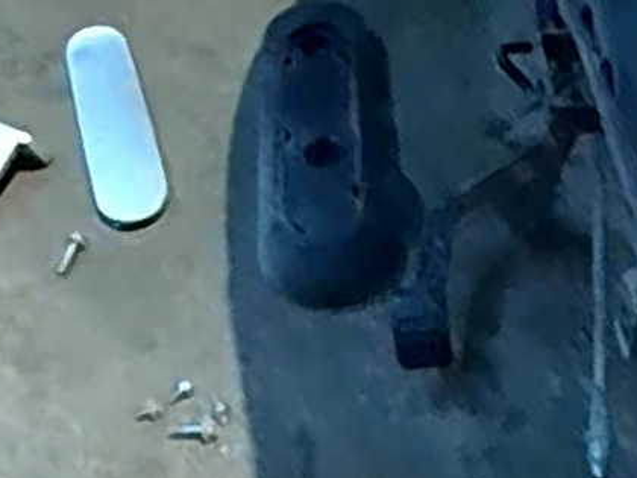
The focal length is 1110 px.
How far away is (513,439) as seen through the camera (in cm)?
69.9

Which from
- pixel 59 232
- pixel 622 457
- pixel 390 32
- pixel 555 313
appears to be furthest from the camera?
pixel 390 32

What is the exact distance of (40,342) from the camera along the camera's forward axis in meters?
0.784

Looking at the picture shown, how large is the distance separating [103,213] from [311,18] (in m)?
0.254

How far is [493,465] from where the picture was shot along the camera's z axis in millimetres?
693

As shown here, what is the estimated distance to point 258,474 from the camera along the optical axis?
70.8 cm

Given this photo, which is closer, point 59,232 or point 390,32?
point 59,232

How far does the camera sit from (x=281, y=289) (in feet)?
2.565

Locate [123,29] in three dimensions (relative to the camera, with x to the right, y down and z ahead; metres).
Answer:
(-0.174, -0.187, 0.990)

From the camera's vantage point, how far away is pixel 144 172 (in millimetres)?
867

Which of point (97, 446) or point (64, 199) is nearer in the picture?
point (97, 446)

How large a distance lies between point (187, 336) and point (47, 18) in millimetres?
370

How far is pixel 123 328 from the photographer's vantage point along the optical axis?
0.787 metres

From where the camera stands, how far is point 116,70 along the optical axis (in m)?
0.938

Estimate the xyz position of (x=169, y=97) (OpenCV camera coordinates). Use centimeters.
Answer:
(-12.6, -11.9, 93.9)

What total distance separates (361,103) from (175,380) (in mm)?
256

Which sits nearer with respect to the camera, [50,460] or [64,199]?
[50,460]

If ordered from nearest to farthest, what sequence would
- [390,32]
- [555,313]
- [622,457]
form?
[622,457] → [555,313] → [390,32]

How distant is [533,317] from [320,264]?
15.1 centimetres

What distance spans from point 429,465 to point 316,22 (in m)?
0.412

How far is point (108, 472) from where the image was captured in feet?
2.351

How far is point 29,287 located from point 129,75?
8.60 inches

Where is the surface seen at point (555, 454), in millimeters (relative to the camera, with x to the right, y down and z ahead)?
(146, 133, 686)
